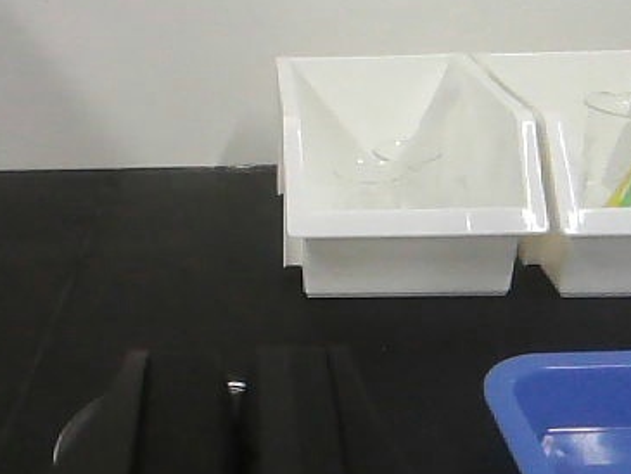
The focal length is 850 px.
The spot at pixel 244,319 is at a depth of 21 in.
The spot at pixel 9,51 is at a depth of 29 in.
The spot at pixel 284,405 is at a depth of 4 in.
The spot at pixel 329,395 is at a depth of 4 in.
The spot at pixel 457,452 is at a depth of 16 in.
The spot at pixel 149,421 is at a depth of 4 in.
